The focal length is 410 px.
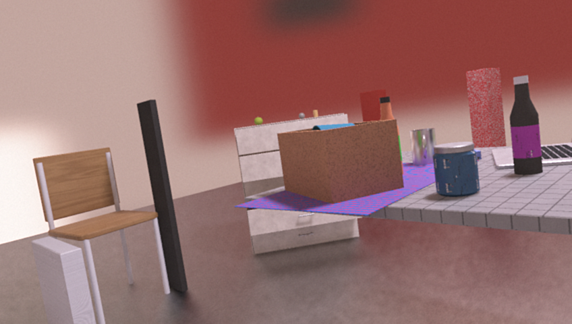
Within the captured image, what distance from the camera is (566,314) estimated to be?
5.079 feet

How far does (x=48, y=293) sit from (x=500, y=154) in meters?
2.04

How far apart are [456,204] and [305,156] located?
15.27 inches

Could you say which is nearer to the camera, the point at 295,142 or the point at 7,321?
the point at 295,142

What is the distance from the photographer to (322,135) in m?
0.94

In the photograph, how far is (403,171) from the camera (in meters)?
1.26

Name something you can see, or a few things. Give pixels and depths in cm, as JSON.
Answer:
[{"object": "bottle", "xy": [525, 131], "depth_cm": 96.3}, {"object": "jar", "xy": [456, 169], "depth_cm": 84.5}, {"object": "mug", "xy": [423, 146], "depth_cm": 130.0}]

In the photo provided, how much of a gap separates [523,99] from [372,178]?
39.7cm

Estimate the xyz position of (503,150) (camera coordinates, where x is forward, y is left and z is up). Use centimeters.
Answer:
(132.9, -69.9, 3.6)

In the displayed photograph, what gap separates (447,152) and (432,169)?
1.271ft

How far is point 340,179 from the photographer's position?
0.95 meters

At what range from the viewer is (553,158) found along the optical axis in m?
1.07

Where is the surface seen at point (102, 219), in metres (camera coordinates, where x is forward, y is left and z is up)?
(2.290, 1.015, -0.320)

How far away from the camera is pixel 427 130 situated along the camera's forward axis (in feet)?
4.34

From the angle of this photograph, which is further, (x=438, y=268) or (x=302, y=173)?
(x=438, y=268)

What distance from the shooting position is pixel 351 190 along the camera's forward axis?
0.96 m

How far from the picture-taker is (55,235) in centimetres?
213.1

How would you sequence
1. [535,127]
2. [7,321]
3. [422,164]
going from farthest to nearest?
[7,321] → [422,164] → [535,127]
